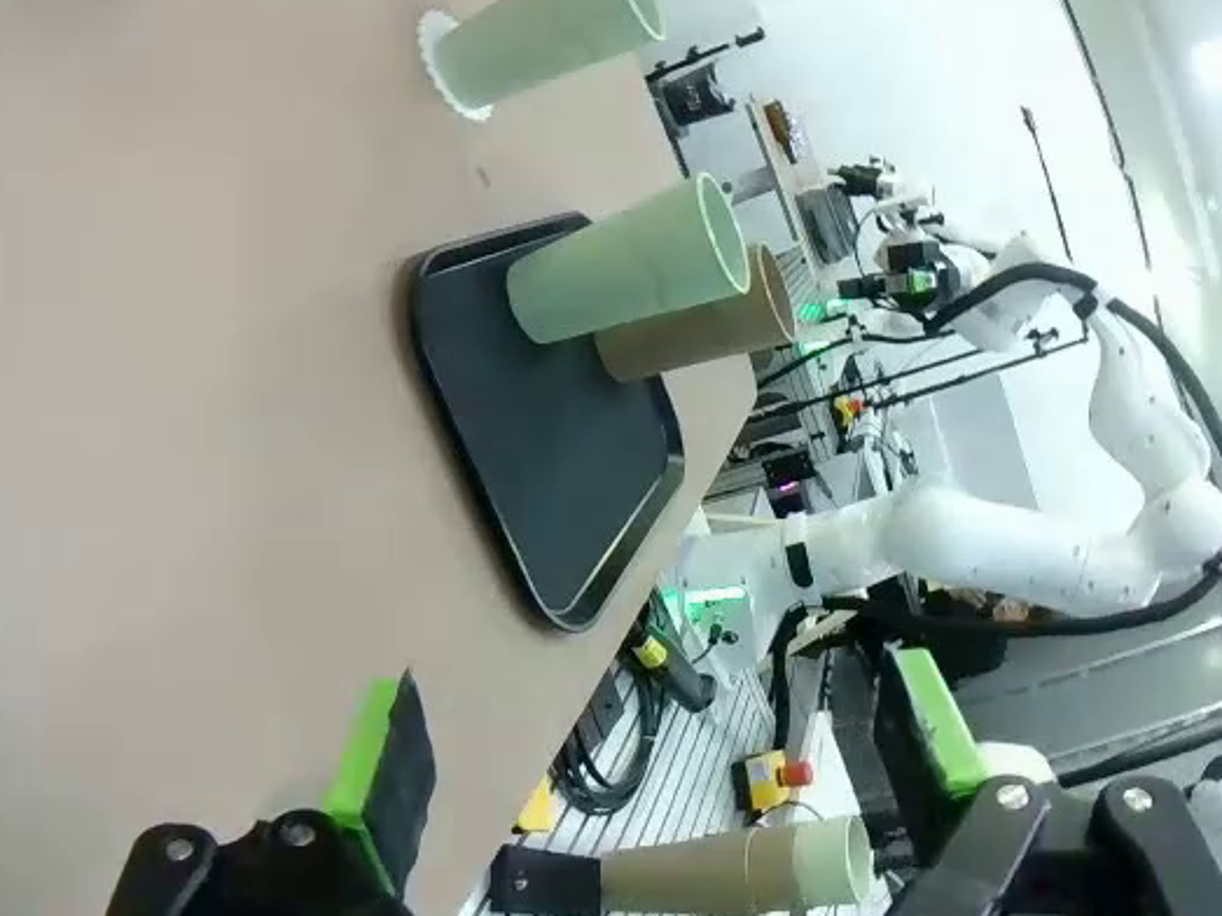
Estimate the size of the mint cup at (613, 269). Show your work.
True size ≈ 17.0 cm
Edges: (510, 304), (736, 228)
Apparent size = √((736 − 510)² + (304 − 228)²) = 238 px
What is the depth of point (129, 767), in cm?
23.5
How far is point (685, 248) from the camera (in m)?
0.536
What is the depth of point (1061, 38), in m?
3.085
